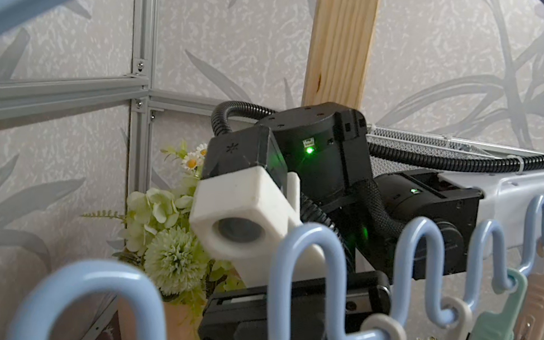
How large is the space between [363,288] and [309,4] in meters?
0.586

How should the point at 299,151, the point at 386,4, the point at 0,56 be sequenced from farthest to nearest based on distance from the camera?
1. the point at 386,4
2. the point at 0,56
3. the point at 299,151

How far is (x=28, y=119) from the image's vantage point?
1.469 ft

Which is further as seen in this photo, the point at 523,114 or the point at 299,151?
the point at 523,114

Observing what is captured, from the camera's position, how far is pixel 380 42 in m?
0.681

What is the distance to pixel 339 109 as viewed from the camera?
25.3cm

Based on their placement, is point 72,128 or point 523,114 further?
point 523,114

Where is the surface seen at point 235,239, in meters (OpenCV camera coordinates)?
(-0.015, 0.028, 0.155)

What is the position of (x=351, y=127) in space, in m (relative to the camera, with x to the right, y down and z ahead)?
(0.052, -0.026, 0.251)

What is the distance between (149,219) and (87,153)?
0.259 metres

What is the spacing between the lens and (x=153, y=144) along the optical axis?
0.737m

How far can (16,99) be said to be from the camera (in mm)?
376

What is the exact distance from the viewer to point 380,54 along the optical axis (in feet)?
2.248

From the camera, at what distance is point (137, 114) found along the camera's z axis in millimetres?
705

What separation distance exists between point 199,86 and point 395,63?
360 millimetres

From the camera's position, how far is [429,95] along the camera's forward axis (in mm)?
694

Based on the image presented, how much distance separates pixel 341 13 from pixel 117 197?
1.854 ft

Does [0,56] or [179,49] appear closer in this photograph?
[0,56]

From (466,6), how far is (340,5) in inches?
19.15

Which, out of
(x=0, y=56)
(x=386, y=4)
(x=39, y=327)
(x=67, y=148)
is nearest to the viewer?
(x=39, y=327)

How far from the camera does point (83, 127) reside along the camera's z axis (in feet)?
1.856

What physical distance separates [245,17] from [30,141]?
0.404 m

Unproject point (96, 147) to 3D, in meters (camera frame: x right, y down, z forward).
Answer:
(-0.285, -0.033, 0.609)
